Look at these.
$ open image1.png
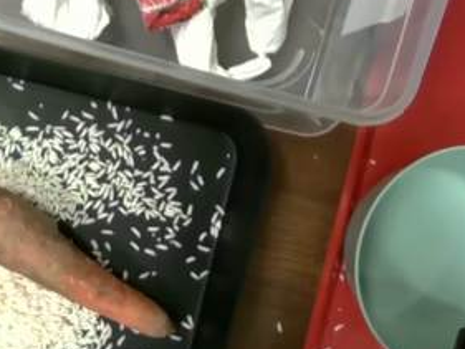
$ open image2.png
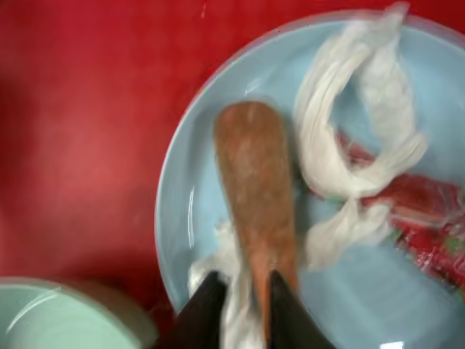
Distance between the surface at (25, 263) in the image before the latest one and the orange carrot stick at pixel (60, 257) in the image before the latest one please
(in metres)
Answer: Approx. 0.017 m
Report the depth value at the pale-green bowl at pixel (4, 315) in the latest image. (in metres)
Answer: Approx. 0.151 m
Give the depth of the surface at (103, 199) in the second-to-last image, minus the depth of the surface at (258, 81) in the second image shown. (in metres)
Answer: 0.143 m
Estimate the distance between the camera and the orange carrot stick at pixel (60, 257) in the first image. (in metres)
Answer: Approx. 0.261 m
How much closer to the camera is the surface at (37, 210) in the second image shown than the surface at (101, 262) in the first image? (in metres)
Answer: 0.123 m
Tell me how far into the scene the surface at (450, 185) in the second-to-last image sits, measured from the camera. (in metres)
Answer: Approx. 0.318 m
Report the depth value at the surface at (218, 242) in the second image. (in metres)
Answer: Approx. 0.151 m
